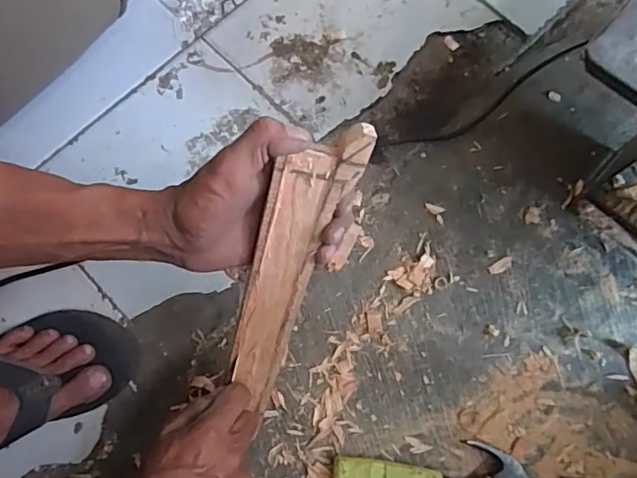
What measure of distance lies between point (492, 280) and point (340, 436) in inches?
9.56

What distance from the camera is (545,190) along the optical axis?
630 mm

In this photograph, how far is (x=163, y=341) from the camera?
55.9cm

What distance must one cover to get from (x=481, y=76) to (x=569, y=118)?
118mm

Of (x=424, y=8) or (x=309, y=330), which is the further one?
(x=424, y=8)

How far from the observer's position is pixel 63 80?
629 mm

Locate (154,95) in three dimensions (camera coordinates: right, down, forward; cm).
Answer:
(-20.4, -17.7, 63.6)

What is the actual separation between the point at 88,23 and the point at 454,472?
22.67 inches

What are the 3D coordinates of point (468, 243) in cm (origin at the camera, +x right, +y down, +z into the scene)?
(17.2, 0.6, 60.7)

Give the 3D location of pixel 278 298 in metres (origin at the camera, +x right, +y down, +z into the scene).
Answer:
(-0.032, 0.047, 0.404)

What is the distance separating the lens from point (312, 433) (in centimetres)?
53.5

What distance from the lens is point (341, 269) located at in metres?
0.591

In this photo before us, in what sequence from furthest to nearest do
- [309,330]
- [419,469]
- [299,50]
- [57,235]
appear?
1. [299,50]
2. [309,330]
3. [419,469]
4. [57,235]

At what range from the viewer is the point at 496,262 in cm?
60.0

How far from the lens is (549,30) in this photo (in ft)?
2.276

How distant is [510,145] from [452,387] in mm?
301

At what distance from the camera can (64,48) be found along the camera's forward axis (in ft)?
1.626

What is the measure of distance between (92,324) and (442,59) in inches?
20.94

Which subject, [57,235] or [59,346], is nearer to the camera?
[57,235]

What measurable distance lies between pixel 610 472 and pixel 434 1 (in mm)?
586

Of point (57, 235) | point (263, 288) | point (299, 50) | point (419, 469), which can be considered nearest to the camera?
point (57, 235)

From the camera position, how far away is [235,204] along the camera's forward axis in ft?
1.090

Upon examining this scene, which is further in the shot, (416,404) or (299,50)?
(299,50)
